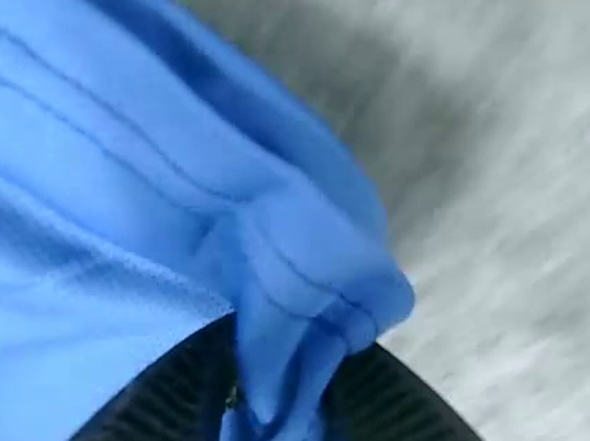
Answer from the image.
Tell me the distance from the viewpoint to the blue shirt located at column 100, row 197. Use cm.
It's 12 cm away.
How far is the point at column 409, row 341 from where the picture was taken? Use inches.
It's about 5 in away.
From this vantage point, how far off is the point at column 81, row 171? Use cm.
I'd estimate 12 cm.
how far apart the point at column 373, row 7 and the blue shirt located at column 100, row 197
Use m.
approx 0.06 m
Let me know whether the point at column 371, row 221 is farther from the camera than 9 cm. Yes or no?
Yes
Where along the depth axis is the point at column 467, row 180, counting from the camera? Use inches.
Around 5 in.
